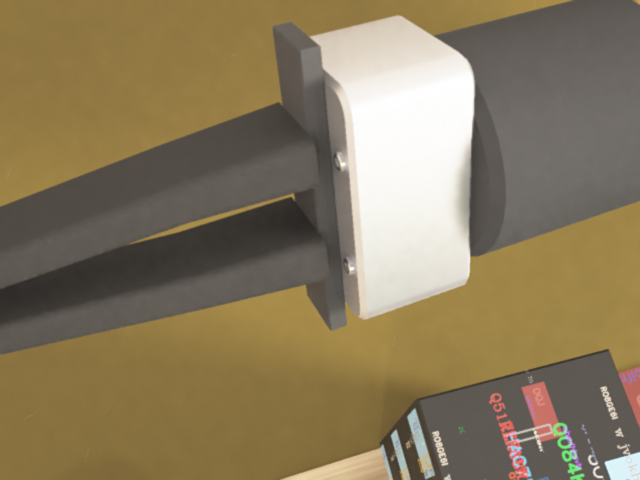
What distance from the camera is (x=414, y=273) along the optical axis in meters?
0.224

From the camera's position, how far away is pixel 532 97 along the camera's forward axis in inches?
8.09

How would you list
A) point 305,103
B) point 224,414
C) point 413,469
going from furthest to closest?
1. point 224,414
2. point 413,469
3. point 305,103

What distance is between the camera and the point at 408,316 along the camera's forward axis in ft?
1.298

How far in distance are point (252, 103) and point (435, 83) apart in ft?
0.838

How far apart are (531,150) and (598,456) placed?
10.2 cm

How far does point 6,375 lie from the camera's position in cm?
38.2

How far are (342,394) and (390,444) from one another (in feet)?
0.174

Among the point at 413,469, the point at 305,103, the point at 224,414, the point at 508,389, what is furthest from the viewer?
the point at 224,414

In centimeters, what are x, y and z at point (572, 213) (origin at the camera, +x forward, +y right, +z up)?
(22.5, 7.3, 0.8)

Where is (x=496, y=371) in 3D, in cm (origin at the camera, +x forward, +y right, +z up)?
(38.6, 8.8, -6.5)

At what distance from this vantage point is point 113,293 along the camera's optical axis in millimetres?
203

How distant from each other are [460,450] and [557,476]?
0.100 feet

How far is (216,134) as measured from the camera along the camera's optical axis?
209 millimetres

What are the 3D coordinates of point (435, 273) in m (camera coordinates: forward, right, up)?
(0.227, 0.034, -0.010)

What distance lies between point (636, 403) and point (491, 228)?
213 millimetres

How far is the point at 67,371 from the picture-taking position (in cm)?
38.3

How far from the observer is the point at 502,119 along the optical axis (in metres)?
0.202

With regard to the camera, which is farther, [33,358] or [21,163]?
[21,163]

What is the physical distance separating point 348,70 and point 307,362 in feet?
0.713

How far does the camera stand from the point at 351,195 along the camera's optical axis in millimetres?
202

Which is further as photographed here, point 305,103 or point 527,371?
point 527,371
